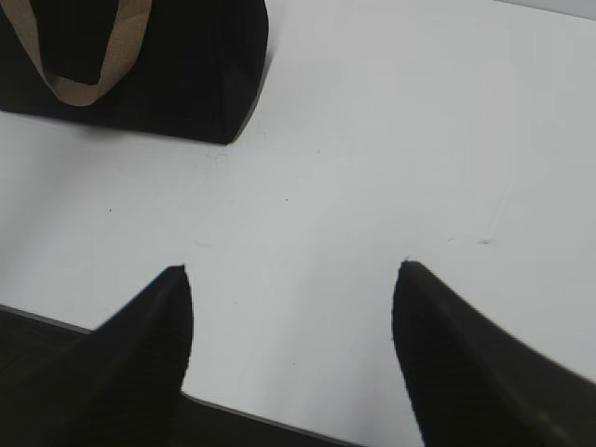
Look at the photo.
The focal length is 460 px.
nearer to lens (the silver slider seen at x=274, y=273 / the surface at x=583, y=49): No silver slider visible.
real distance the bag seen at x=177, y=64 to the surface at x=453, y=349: 35.4 centimetres.
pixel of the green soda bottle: Not found.
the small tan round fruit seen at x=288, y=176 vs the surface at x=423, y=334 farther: Not in this picture.
